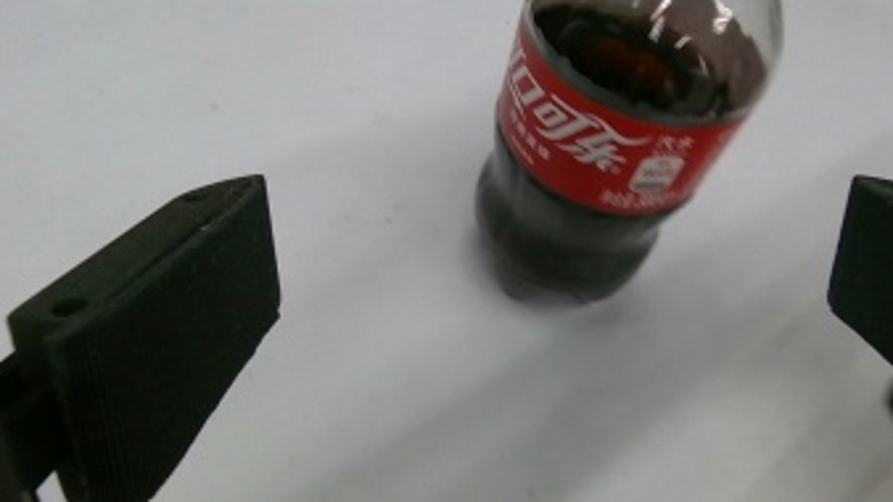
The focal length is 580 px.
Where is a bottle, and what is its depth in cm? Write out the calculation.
Pixel: (630, 122)
Opposite edges: (513, 40), (756, 104)
Apparent size = √((756 − 513)² + (104 − 40)²) = 251 px
Actual size ≈ 5.9 cm
Distance = focal length × actual size ÷ apparent size = 580 × 5.9 ÷ 251 = 13.6 cm
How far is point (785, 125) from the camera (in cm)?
28.1
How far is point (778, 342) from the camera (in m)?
0.209
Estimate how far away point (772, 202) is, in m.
0.250
